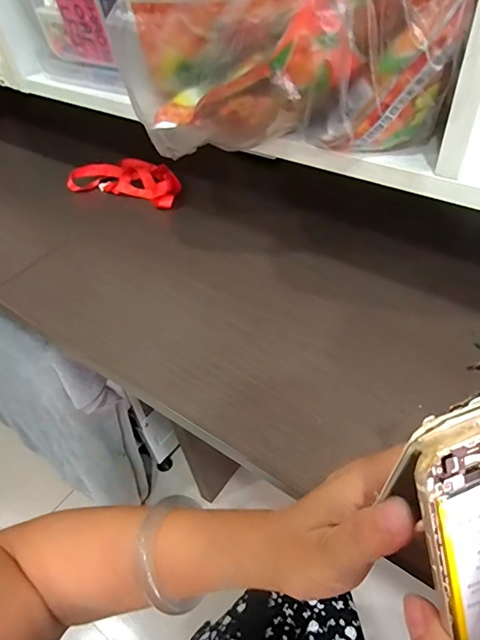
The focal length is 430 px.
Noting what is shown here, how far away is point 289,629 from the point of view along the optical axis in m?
0.50

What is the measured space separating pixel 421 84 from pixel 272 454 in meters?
0.26

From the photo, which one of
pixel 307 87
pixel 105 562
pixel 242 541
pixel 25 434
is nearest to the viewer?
pixel 242 541

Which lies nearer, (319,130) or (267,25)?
(267,25)

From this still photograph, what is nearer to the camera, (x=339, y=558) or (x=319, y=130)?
(x=339, y=558)

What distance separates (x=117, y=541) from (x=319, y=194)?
485mm

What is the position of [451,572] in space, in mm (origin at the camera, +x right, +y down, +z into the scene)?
(72, 86, 139)

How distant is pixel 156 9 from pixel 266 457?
1.018 ft

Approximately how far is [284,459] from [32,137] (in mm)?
945

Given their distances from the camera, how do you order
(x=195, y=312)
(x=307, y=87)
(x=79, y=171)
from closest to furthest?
(x=307, y=87) < (x=195, y=312) < (x=79, y=171)

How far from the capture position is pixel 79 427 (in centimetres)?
84.9

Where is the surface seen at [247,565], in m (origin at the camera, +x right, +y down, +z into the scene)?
(0.004, 0.128, 0.217)

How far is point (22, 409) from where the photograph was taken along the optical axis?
3.367ft

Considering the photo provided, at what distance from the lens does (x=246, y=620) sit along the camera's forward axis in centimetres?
50.7

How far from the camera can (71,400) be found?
0.78m

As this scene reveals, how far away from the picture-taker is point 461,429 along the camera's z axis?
0.13 meters

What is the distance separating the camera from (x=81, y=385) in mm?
775

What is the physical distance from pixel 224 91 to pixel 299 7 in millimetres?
68

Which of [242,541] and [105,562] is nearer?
[242,541]

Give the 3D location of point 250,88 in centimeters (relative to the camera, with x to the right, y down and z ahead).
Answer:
(0.7, -15.2, 29.6)

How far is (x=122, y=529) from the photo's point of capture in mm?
270

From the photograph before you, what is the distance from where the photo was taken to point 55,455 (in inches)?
39.07

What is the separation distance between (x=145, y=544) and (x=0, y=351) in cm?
76.0
